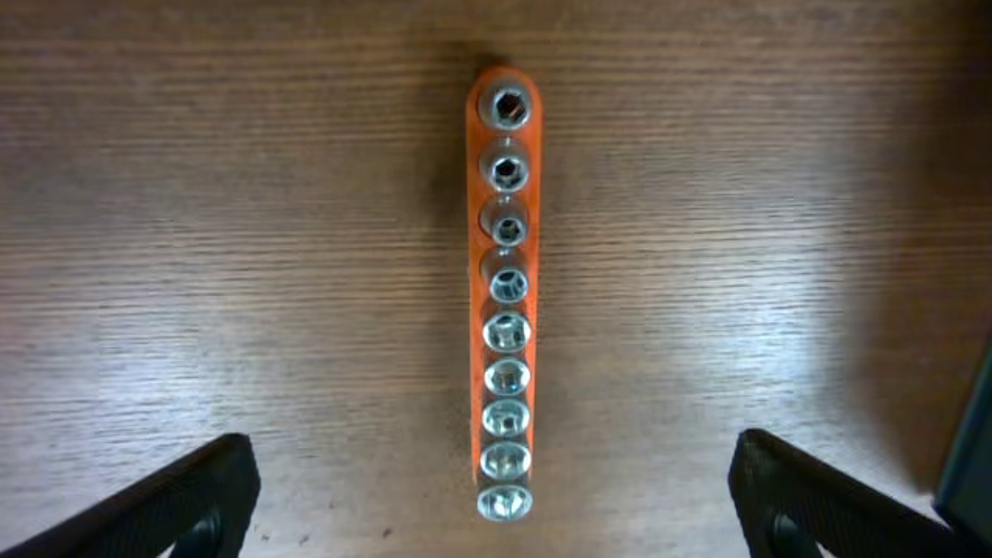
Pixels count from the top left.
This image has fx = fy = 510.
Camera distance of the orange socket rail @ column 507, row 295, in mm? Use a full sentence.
The orange socket rail @ column 507, row 295 lies at roughly 115 mm from the camera.
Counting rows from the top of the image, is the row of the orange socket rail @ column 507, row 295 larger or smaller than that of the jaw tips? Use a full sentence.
The row number is smaller for the orange socket rail @ column 507, row 295.
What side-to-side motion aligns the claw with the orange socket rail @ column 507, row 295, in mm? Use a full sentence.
The left-right offset of the orange socket rail @ column 507, row 295 with respect to the end effector is 3 mm right.
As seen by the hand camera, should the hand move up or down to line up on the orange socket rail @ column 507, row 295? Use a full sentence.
From the wrist cam's viewpoint, getting the tool on the orange socket rail @ column 507, row 295 means going up.
